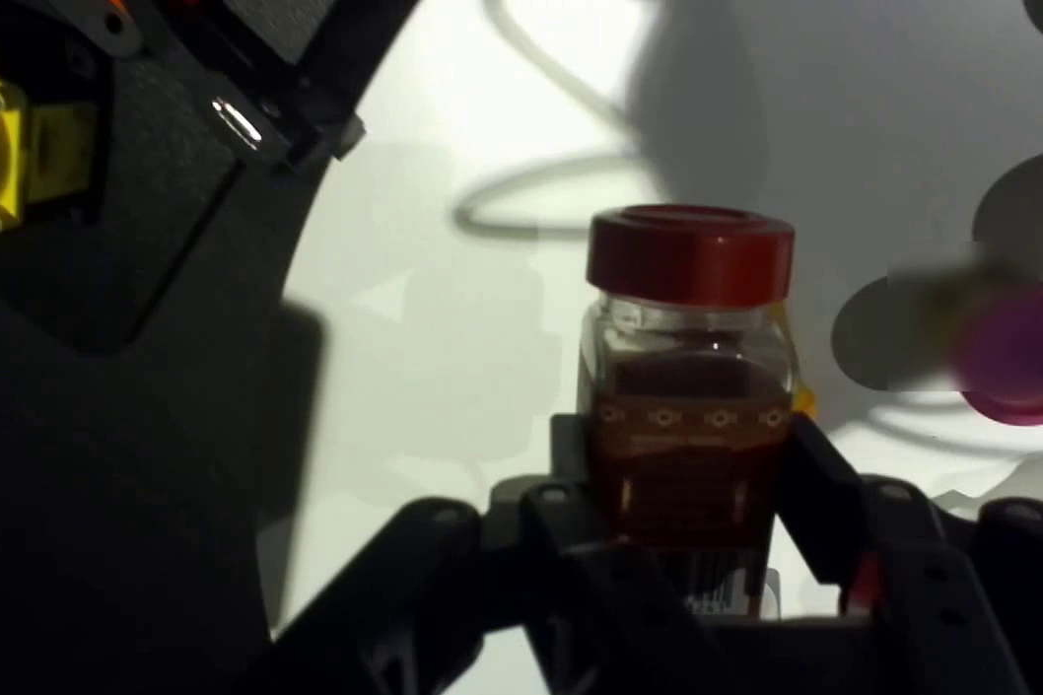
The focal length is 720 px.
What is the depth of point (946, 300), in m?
0.285
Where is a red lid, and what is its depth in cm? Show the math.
Position in the image: (690, 257)
Edges: (588, 246), (791, 264)
Apparent span = √((791 − 588)² + (264 − 246)²) = 204 px
Real span ≈ 4.1 cm
Distance = focal length × real span / apparent span = 720 × 4.1 / 204 = 14.5 cm
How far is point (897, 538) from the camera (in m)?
0.107
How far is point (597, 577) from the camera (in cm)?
9.5
